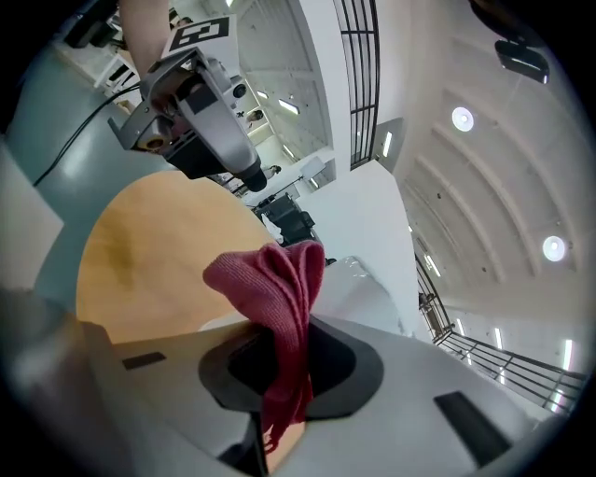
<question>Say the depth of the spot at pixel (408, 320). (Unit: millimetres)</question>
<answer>Around 2317 millimetres.</answer>
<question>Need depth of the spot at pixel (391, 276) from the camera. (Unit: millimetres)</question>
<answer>Around 2628 millimetres.</answer>
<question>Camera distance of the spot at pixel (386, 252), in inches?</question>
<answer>Around 109 inches.</answer>
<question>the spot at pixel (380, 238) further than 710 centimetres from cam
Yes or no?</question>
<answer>No.</answer>
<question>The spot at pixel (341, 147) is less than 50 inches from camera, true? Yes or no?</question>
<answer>No.</answer>
